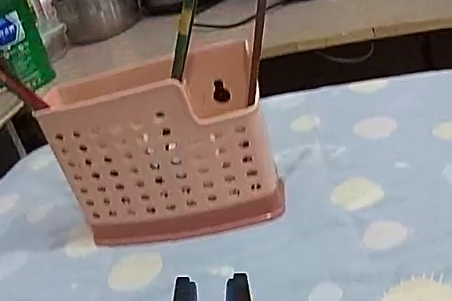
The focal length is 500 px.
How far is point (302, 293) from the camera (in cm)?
34.7
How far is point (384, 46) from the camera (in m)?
0.770
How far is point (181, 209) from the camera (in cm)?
42.9
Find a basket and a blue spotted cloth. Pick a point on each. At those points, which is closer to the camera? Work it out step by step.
Basket: pixel (159, 158), depth ~ 40.3 cm
Blue spotted cloth: pixel (443, 263), depth ~ 32.6 cm
Depths: 32.6 < 40.3
Closer: blue spotted cloth
